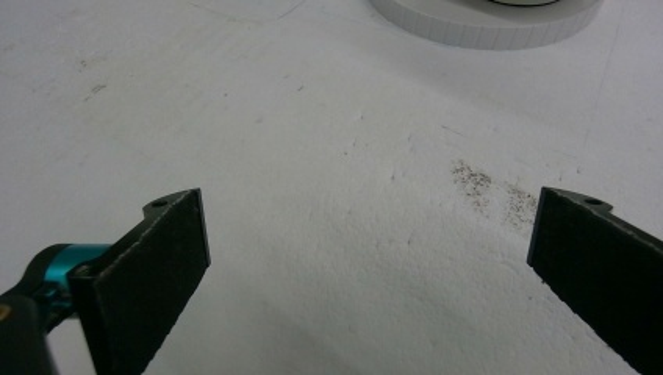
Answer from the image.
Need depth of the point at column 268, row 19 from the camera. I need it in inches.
approx. 9.6 in
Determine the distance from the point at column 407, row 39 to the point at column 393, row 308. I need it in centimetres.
approx. 17.2 cm
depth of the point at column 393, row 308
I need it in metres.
approx. 0.130 m
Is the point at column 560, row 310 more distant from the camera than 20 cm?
no
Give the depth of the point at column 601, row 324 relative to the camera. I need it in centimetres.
approx. 7.5 cm
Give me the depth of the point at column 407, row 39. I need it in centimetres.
approx. 22.2 cm
